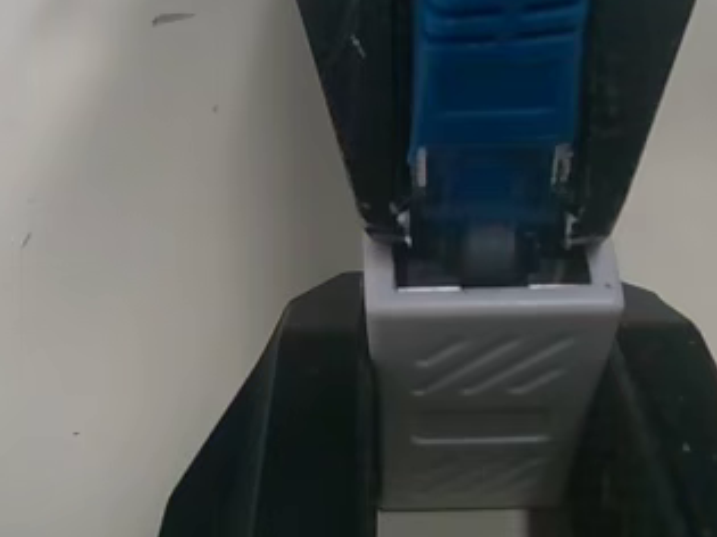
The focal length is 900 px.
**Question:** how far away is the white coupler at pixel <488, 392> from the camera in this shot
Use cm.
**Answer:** Approx. 8 centimeters.

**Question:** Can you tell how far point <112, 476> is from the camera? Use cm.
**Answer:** Approx. 10 centimeters.

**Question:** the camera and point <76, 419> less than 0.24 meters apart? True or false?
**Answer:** True.

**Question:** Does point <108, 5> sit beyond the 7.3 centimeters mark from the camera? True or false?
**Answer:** True.

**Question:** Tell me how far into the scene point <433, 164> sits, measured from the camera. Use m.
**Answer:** Approx. 0.07 meters.

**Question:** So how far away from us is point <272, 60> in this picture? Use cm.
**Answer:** Approx. 14 centimeters.

